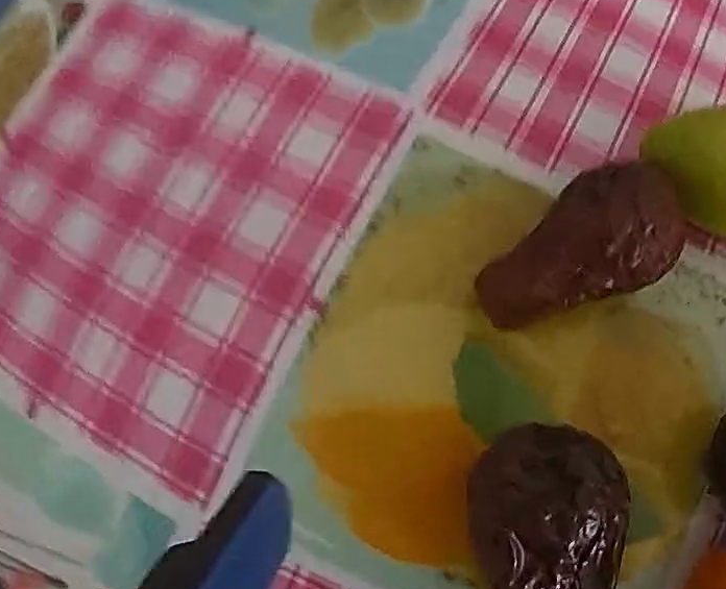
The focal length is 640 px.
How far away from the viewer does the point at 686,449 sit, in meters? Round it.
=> ~0.15 meters
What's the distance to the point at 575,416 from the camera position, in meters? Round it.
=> ~0.15 meters
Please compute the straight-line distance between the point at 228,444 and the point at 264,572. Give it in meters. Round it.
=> ~0.06 meters
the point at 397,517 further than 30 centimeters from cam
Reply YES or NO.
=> NO
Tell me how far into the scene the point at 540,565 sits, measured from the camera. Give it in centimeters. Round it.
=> ~12 centimeters
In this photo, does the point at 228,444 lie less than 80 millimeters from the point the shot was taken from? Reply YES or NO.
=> NO
